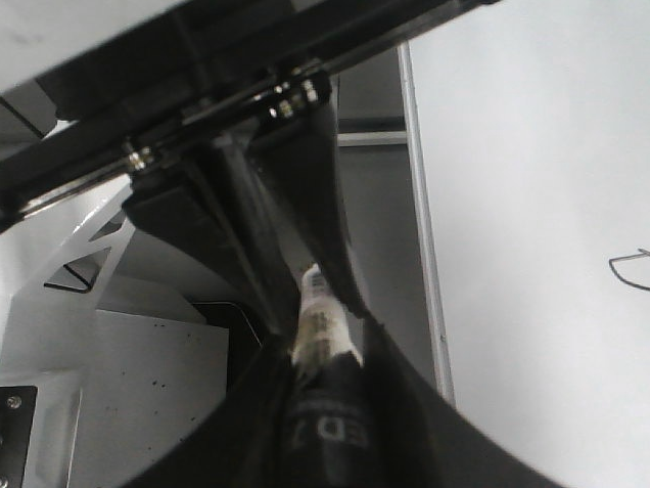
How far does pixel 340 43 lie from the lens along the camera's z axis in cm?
11.8

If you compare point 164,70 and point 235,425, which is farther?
point 164,70

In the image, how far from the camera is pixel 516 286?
38.9 centimetres

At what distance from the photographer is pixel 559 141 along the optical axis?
378 mm

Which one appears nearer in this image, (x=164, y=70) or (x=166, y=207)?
(x=164, y=70)

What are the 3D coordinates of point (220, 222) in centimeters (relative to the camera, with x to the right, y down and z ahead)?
(-3.0, -0.6, 14.4)

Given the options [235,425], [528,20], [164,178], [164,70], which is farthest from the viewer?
[528,20]

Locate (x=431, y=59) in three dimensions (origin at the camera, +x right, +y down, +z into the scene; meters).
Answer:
(0.110, -0.189, 0.516)

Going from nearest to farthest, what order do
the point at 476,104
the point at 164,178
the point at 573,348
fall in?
the point at 164,178
the point at 573,348
the point at 476,104

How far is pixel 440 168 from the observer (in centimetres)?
48.4

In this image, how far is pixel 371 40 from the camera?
12.2 centimetres

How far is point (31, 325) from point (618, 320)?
50.5 centimetres

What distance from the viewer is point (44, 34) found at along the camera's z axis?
10.6cm

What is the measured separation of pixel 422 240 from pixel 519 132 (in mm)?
133

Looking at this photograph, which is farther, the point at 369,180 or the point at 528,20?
the point at 369,180

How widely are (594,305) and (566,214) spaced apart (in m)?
0.067

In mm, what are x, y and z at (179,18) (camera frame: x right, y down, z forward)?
(-31, -48, 107)

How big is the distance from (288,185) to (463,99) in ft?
1.250

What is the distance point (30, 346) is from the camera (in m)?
0.494

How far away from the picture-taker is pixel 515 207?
40.1 cm

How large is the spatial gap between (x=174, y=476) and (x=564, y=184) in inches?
14.43

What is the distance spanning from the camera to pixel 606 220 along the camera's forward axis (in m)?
0.339
